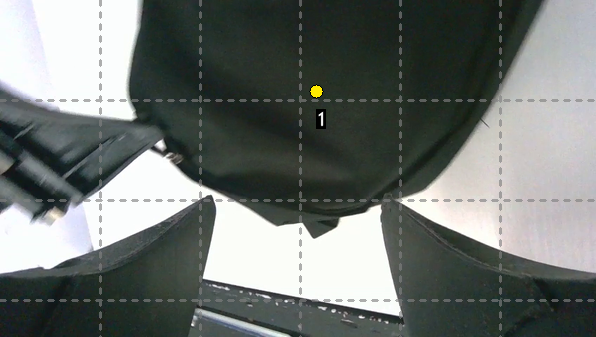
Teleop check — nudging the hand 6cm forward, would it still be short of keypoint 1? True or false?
true
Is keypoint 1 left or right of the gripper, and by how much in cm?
1.3cm right
